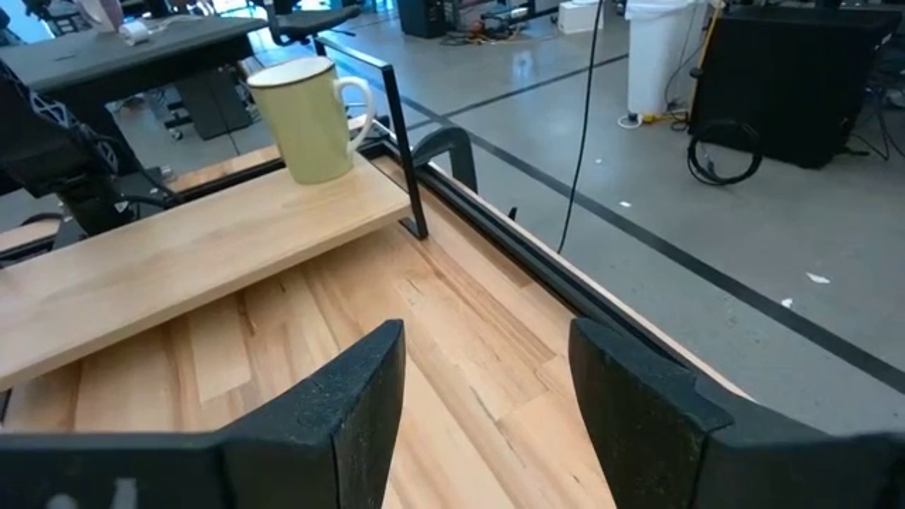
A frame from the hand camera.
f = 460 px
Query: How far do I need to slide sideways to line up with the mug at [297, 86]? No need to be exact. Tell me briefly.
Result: It's 0.16 metres to the left.
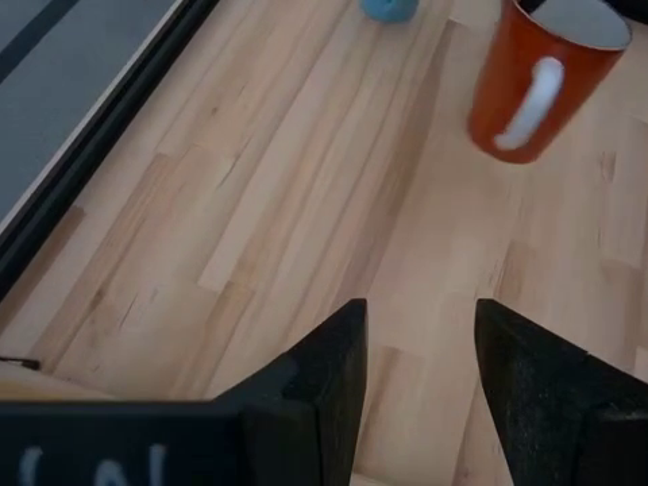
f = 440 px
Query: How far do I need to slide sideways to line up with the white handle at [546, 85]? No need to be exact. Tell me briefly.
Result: It's 0.10 metres to the right.
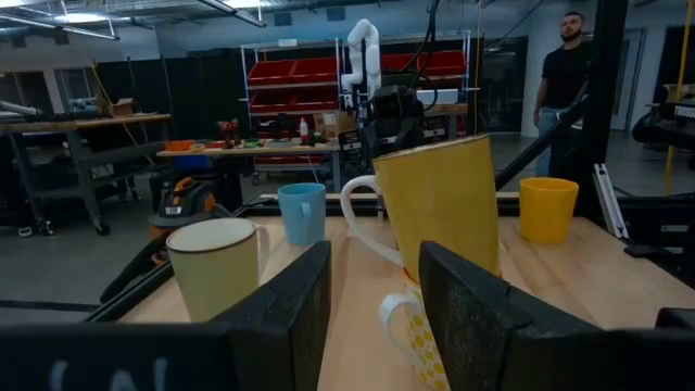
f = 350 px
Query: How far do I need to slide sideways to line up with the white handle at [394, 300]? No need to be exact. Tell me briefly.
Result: It's 0.03 metres to the right.
